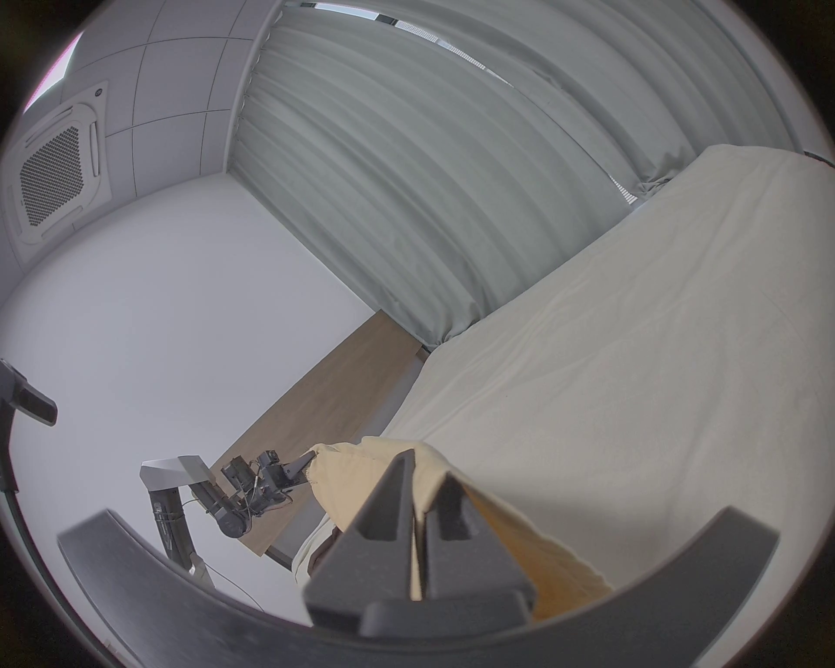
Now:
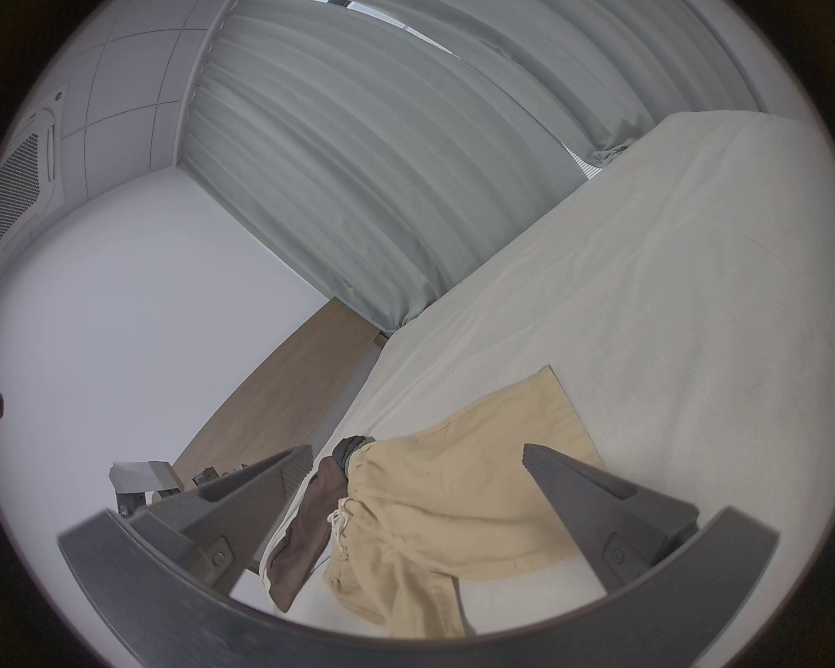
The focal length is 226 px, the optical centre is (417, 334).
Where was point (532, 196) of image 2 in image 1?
[578, 225]
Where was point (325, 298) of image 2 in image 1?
[371, 310]
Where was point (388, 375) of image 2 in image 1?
[434, 390]
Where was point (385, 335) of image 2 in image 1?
[427, 350]
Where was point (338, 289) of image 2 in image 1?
[384, 303]
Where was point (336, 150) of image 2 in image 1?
[391, 171]
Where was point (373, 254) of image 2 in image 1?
[422, 272]
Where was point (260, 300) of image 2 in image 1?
[310, 308]
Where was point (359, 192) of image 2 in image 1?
[411, 213]
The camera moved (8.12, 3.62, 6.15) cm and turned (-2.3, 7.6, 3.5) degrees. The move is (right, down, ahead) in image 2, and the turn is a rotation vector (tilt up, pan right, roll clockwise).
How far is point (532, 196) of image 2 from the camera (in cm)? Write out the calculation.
Match in image 1: (578, 225)
Lens distortion: too large to triangulate
Estimated depth ≈ 81.5 cm
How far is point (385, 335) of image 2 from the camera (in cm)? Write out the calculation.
Match in image 1: (427, 350)
Lens distortion: small
With the camera's turn undone = (427, 350) rotated by (2.3, -7.6, -3.5) degrees = (398, 341)
Disparity in x = 398 - 385 = 13 px
Pixels from centre = 398 - 417 = -19 px
Depth = (focal length · move right - pixels from centre · move ahead) / disparity = (226 · 8.12 - (-19) · 6.15) / 13 = (1835.12 - (-116.85)) / 13 = 1951.97 / 13 = 150.2 cm
